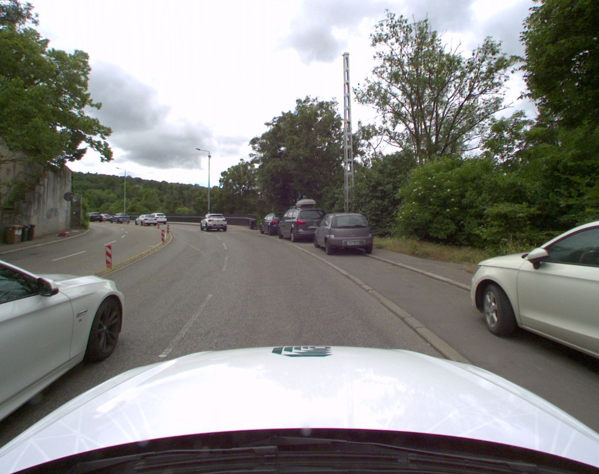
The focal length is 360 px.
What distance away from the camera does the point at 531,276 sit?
3715mm

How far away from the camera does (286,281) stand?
7.99 meters

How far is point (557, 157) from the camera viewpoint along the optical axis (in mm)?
10749

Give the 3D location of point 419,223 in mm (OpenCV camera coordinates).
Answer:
(4119, -467, 12334)

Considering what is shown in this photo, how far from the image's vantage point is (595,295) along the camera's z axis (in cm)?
302

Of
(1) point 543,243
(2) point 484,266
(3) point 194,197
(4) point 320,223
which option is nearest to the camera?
(1) point 543,243

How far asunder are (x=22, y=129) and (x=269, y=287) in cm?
1260

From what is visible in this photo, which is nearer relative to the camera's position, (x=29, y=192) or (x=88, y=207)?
(x=29, y=192)

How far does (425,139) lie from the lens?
21.6 meters

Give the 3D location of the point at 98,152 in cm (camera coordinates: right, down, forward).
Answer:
(-1604, -665, 2812)

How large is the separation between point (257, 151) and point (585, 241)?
29.8 m

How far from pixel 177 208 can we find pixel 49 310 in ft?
218

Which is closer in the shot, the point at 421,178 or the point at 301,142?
the point at 421,178

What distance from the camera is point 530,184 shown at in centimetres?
1105

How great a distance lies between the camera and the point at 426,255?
11.6 m

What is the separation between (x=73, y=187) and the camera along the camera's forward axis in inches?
1282

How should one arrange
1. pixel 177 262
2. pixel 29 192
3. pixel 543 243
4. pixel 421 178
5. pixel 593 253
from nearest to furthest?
1. pixel 593 253
2. pixel 543 243
3. pixel 177 262
4. pixel 421 178
5. pixel 29 192

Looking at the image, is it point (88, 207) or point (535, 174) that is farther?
point (88, 207)

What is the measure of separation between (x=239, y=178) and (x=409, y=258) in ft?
147

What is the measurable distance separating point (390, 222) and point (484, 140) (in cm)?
593

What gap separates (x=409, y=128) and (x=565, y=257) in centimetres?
1997

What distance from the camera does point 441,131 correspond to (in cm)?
2229

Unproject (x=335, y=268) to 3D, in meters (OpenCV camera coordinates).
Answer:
(0.95, 0.80, 9.63)
